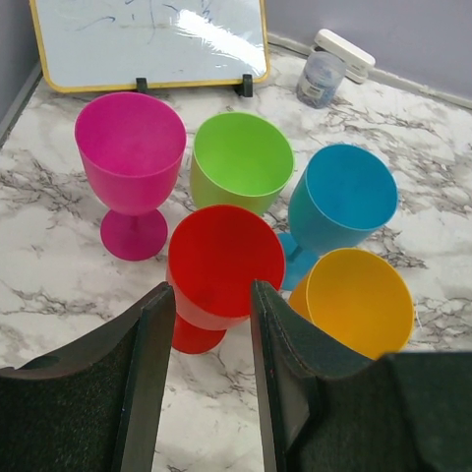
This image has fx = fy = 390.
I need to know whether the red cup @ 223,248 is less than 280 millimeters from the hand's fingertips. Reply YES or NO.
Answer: YES
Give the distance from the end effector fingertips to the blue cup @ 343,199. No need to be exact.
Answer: 264 millimeters
